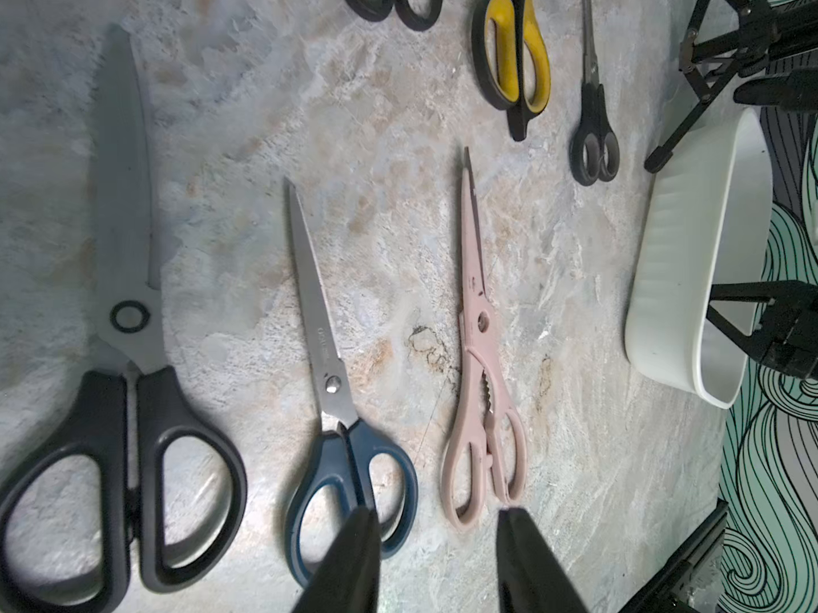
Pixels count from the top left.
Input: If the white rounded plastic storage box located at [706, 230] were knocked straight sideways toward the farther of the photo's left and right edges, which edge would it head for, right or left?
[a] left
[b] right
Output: a
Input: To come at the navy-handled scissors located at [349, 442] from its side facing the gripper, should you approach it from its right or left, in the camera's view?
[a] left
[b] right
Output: b
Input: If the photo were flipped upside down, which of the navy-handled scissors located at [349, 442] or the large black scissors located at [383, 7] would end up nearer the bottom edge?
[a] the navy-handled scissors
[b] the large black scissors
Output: b
